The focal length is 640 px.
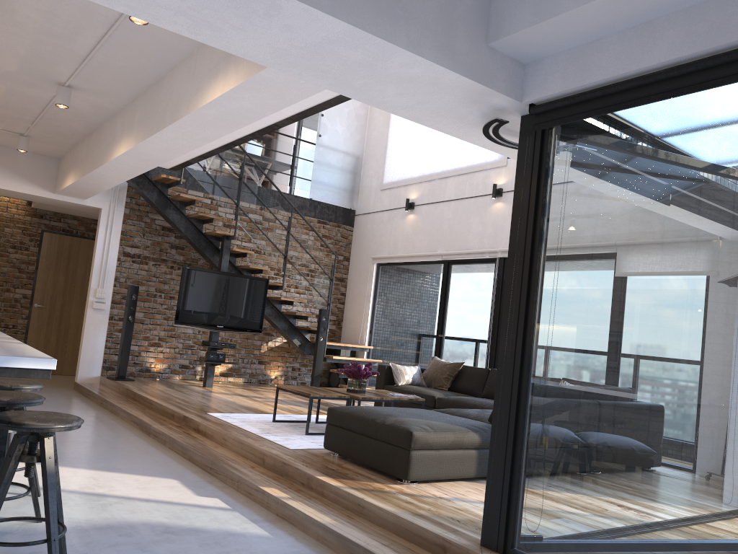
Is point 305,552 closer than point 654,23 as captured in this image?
No

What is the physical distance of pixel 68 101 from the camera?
17.1ft

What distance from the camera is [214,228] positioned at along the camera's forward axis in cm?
921

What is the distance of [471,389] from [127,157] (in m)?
4.34

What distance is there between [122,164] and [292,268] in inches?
130

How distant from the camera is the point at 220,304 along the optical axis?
27.1ft

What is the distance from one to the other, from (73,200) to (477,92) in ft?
22.1

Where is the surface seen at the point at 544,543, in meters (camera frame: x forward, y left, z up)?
(2.73, -0.75, -1.10)

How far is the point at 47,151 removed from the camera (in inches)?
301

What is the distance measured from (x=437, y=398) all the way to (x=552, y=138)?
4171 millimetres

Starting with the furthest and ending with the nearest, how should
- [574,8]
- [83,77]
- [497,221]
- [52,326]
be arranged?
[52,326] → [497,221] → [83,77] → [574,8]

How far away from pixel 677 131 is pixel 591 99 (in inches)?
15.2

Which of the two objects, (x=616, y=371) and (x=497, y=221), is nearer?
(x=616, y=371)

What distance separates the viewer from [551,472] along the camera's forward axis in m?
2.75

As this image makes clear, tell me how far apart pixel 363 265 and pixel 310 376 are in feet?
6.41

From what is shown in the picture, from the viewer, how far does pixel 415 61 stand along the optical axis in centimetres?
264

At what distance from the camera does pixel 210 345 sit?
26.4ft

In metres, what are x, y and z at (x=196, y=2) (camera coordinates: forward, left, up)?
(2.35, 0.64, 1.05)

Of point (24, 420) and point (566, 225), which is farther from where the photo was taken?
point (566, 225)

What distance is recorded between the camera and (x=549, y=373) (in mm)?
2831

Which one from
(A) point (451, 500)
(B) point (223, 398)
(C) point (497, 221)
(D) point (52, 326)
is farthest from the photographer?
(D) point (52, 326)

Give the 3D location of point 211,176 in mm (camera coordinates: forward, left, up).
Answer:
(8147, 2008, 1407)

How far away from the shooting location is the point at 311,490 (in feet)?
13.1
